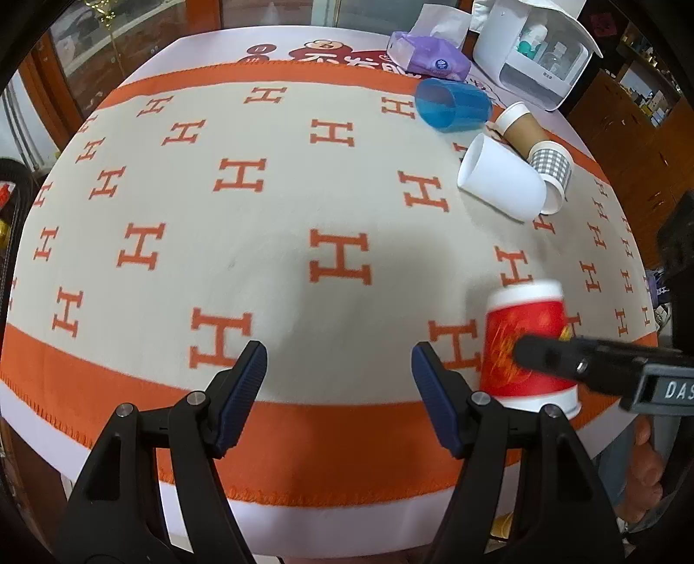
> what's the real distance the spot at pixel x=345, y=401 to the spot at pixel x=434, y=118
Around 33.5 centimetres.
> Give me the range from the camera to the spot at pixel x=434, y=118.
Around 28.8 centimetres.
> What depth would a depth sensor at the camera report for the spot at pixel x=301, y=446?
Around 15.1 centimetres.
